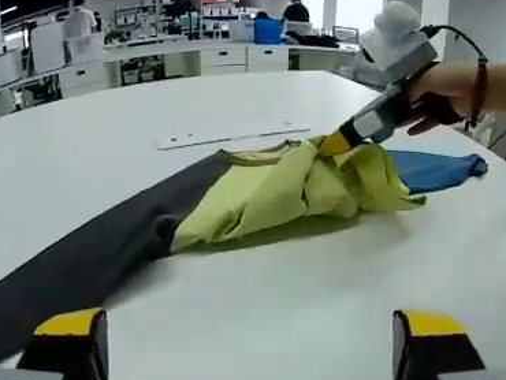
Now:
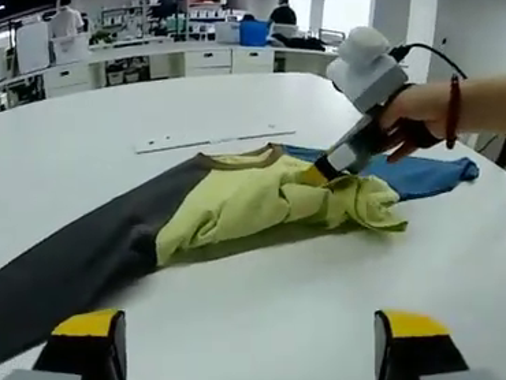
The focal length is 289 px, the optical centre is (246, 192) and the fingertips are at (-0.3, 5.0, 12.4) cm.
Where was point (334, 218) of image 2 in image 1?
[351, 212]
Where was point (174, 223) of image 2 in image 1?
[196, 216]
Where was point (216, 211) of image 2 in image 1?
[238, 208]
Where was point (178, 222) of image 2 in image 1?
[200, 215]
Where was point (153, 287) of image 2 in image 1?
[172, 278]
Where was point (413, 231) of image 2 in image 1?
[428, 226]
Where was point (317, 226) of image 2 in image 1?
[335, 220]
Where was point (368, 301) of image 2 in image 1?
[382, 295]
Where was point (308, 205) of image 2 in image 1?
[327, 200]
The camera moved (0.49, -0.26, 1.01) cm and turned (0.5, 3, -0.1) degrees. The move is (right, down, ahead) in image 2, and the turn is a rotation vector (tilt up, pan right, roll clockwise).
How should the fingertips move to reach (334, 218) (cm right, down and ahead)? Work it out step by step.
Match in image 1: (351, 212)
Lens distortion: small
Without the rotation = (351, 212) rotated by (-0.5, -3, 0.1) degrees = (334, 214)
Shift in y = 214 - 218 = -4 px, too small to triangulate
Estimated depth ≈ 29.3 cm
Right of the camera ≈ 9.2 cm
Down from the camera ≈ 2.7 cm
Offset = (right, down, depth) - fingertips = (9.2, 2.7, 29.3) - (-0.3, 5.0, 12.4) = (9.5, -2.3, 16.9) cm
Between the fingers? no
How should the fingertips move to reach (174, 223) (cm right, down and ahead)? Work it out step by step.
Match in image 1: (196, 216)
Lens distortion: small
Without the rotation = (196, 216) rotated by (-0.5, -3, 0.1) degrees = (180, 219)
Shift in x = 180 - 174 = 6 px, too small to triangulate
Estimated depth ≈ 27.4 cm
Right of the camera ≈ -7.0 cm
Down from the camera ≈ 3.0 cm
Offset = (right, down, depth) - fingertips = (-7.0, 3.0, 27.4) - (-0.3, 5.0, 12.4) = (-6.7, -2.0, 15.0) cm
Between the fingers? no
